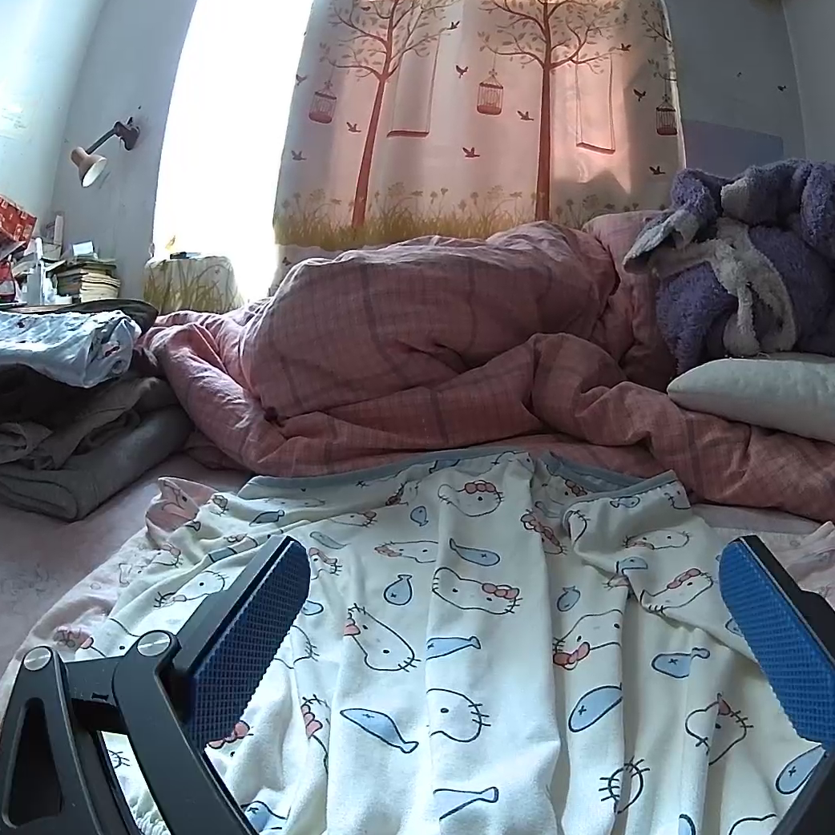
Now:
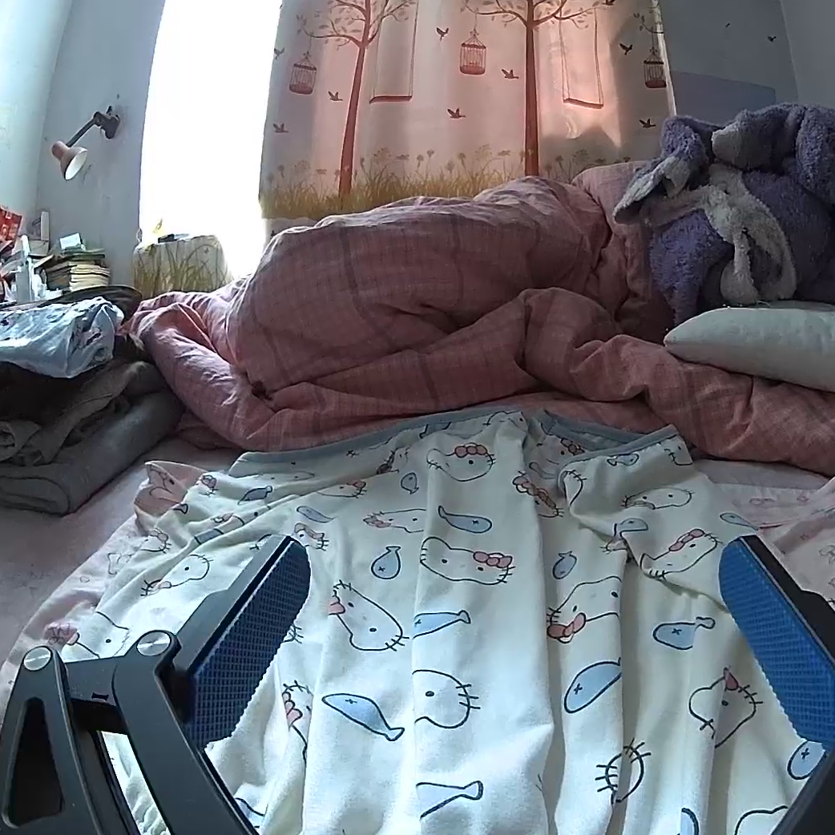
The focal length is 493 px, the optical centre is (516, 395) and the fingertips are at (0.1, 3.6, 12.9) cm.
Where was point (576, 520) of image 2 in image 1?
[579, 557]
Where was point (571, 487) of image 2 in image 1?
[576, 526]
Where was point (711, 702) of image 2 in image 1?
[707, 723]
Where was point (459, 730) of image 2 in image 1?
[472, 744]
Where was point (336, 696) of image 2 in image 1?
[354, 711]
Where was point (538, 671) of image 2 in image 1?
[545, 692]
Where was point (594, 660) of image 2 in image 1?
[598, 685]
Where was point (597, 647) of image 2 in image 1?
[600, 673]
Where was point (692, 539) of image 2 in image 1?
[689, 578]
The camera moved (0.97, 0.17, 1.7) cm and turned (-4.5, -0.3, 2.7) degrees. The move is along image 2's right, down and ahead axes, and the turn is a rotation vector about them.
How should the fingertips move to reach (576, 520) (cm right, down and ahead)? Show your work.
In image 1: (579, 557)
Lens distortion: too large to triangulate
Depth by eye: about 28.7 cm
Right of the camera: about 3.6 cm
Down from the camera: about 7.5 cm
From the fingertips = (right, down, depth) - fingertips = (3.6, 7.5, 28.7) - (0.1, 3.6, 12.9) = (3.5, 3.9, 15.8) cm
Between the fingers? no
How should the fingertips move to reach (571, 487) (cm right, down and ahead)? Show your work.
In image 1: (576, 526)
Lens distortion: small
With the camera's turn undone = (576, 526) rotated by (4.5, 0.3, -2.7) degrees = (583, 482)
Parallax in x = 583 - 571 = 12 px
Pixels from centre = 583 - 516 = 67 px
Depth = (focal length * move right - pixels from centre * move ahead) / parallax = (493 * 0.97 - 67 * 1.7) / 12 = (478.21 - 113.9) / 12 = 364.31 / 12 = 30.4 cm
Right of the camera = (x - centre x) * depth / focal length = (571 - 516) * 30.4 / 493 = 3.4 cm
Down from the camera = (y - centre y) * depth / focal length = (487 - 395) * 30.4 / 493 = 5.7 cm
From the fingertips = (right, down, depth) - fingertips = (3.4, 5.7, 30.4) - (0.1, 3.6, 12.9) = (3.3, 2.1, 17.5) cm
Between the fingers? no
